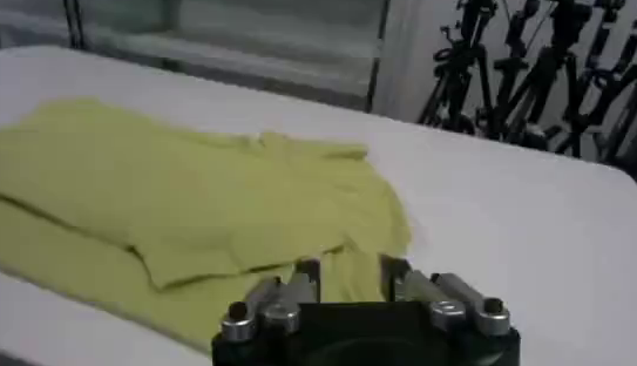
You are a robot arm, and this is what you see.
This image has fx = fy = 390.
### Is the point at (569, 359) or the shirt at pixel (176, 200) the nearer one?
Closer: the point at (569, 359)

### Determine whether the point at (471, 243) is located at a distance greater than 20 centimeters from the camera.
yes

